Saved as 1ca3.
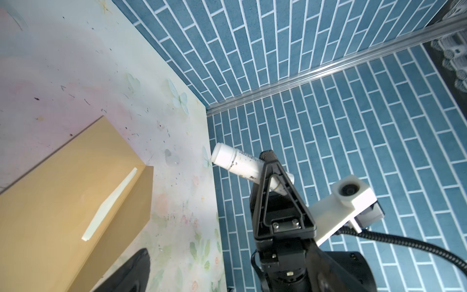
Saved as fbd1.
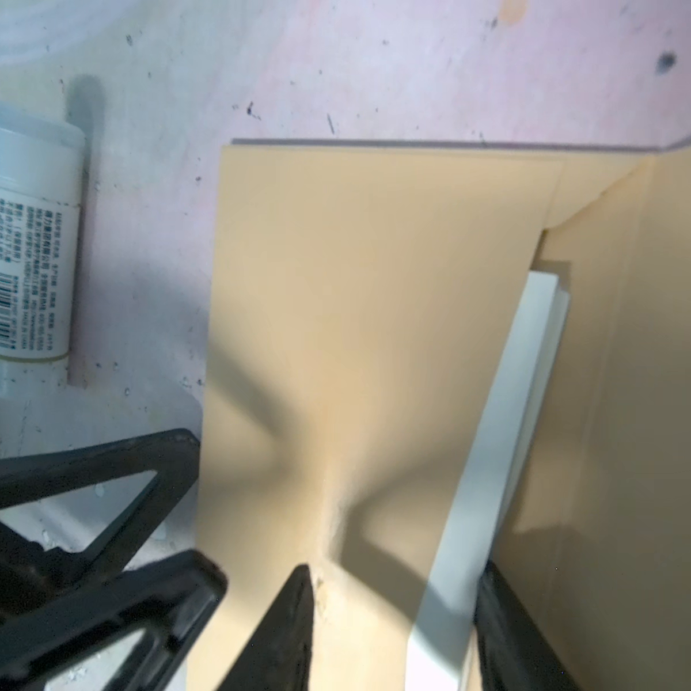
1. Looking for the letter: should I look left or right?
right
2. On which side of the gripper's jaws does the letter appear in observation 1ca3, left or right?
left
